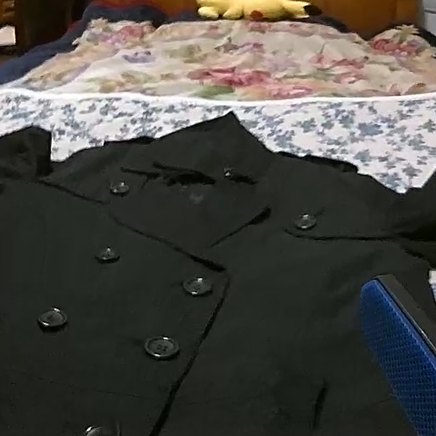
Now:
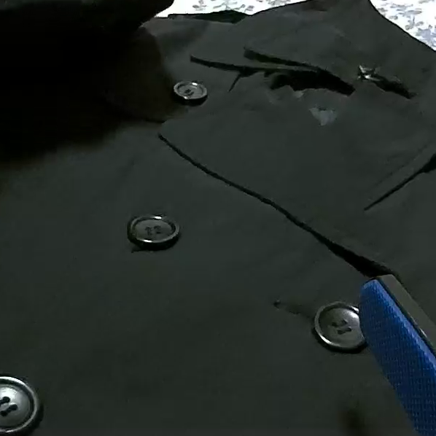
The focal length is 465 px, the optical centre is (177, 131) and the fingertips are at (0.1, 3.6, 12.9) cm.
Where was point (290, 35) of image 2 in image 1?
[182, 150]
